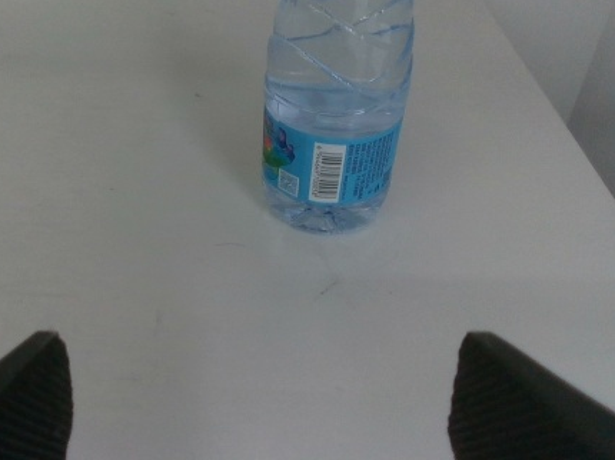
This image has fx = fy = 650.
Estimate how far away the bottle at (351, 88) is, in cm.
27.5
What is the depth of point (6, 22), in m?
0.49
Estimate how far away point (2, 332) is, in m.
0.27
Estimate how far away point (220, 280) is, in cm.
29.5
